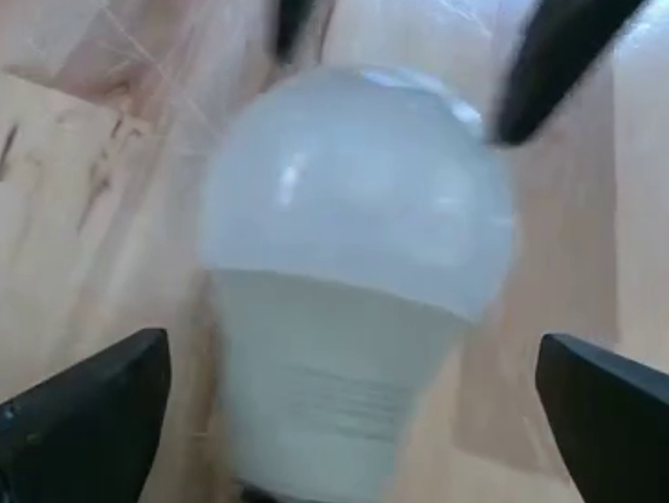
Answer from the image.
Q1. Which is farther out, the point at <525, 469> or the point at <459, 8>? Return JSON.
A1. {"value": "point at <459, 8>"}

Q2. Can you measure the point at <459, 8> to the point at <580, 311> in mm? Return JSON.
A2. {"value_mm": 105}

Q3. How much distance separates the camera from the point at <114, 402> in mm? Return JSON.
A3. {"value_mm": 81}

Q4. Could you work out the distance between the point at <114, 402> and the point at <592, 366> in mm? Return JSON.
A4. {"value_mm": 69}

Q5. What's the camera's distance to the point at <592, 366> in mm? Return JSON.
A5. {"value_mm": 89}

